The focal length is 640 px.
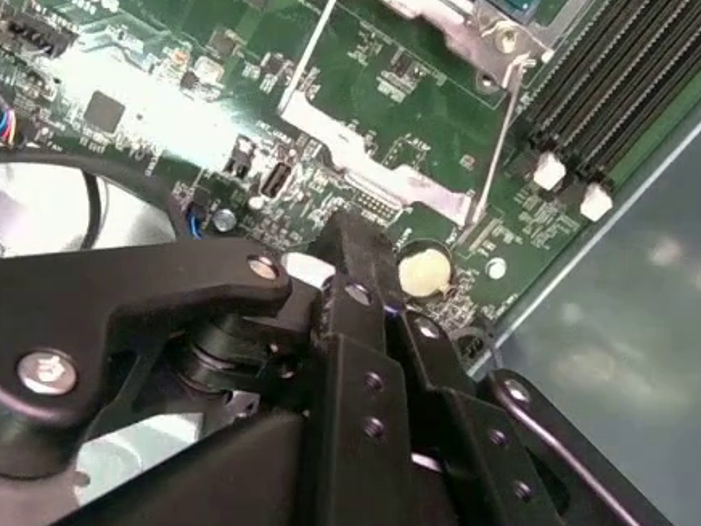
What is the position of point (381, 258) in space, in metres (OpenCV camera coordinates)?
(0.007, -0.001, 0.152)

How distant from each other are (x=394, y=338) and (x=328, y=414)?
0.048 m

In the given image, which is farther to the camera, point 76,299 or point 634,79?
point 634,79

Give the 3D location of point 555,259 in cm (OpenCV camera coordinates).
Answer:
(7.6, -0.1, 24.2)

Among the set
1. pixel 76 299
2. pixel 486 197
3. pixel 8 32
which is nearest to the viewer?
pixel 76 299

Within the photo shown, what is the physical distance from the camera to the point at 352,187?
0.224 metres

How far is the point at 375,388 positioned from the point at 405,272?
0.468ft

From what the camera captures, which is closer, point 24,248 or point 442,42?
point 442,42

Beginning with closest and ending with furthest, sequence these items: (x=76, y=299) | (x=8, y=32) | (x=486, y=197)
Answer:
(x=76, y=299)
(x=8, y=32)
(x=486, y=197)

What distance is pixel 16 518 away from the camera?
0.198 feet

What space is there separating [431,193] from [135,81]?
0.106 metres

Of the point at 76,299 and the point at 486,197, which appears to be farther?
the point at 486,197

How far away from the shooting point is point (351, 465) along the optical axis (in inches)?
2.88

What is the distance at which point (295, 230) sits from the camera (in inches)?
9.07

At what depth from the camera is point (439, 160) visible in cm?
22.1

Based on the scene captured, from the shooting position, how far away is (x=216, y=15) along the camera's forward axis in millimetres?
194

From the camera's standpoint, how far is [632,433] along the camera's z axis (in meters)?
0.177

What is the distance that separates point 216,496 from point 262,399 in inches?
1.77

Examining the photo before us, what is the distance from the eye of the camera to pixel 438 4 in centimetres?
19.2

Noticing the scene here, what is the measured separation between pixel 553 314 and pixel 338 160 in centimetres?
9.4

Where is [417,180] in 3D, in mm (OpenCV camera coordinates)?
(23, -28, 224)

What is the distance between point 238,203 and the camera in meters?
0.223

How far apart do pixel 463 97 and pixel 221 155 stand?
0.082m
